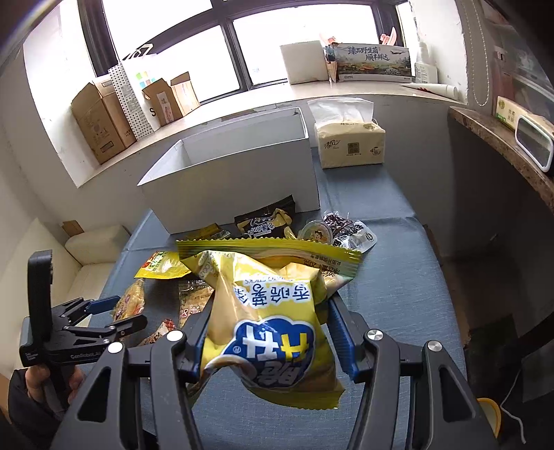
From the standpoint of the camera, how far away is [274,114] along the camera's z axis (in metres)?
0.397

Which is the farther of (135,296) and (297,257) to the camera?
(135,296)

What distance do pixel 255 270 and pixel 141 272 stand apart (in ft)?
0.878

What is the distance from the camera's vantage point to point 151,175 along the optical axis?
1.115 feet

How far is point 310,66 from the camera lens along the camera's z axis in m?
0.603

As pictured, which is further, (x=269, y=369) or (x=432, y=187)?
(x=432, y=187)

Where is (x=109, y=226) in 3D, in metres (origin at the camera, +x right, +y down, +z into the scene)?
(-0.775, -0.064, 0.792)

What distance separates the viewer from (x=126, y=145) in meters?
0.701

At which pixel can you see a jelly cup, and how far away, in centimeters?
[316, 235], 25.6 centimeters

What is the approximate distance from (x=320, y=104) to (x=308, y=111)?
9.1 cm

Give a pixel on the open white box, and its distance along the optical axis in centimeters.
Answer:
(239, 180), 29.3 centimeters

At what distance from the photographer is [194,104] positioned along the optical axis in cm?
81.5

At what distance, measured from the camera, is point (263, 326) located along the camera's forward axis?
0.077 m

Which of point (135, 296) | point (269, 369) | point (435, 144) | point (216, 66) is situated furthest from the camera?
point (216, 66)

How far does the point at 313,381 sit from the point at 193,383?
0.051 meters

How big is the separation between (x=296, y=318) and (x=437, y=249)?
3.055 ft

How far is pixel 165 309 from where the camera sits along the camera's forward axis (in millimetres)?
266

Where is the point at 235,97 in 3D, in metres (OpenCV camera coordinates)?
(-0.156, -0.593, 0.735)

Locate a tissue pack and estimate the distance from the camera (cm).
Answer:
(350, 141), 35.5 cm

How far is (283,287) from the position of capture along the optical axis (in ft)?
0.292
